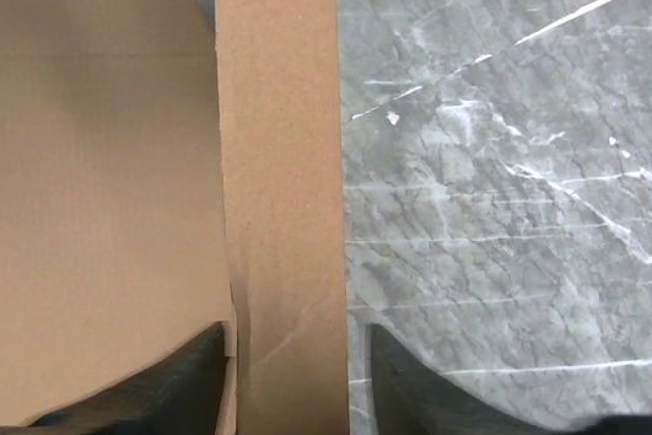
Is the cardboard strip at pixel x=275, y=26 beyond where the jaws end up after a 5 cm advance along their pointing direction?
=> no
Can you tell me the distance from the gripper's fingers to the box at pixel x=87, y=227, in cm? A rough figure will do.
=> 15 cm
